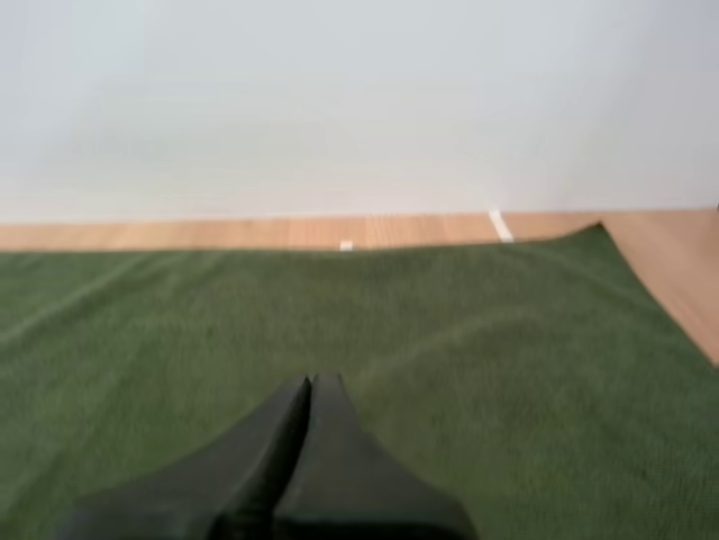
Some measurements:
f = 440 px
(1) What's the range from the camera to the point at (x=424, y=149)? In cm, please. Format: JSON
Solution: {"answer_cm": 40.2}
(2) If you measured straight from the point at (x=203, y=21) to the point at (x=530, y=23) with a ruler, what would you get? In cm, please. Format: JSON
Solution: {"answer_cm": 25.2}
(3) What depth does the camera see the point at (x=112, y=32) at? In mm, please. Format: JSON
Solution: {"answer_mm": 331}
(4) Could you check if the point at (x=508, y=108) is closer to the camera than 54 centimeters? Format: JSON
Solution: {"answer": true}
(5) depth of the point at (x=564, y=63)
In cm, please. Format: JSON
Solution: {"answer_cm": 35.7}
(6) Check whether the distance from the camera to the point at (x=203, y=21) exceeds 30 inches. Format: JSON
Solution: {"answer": false}
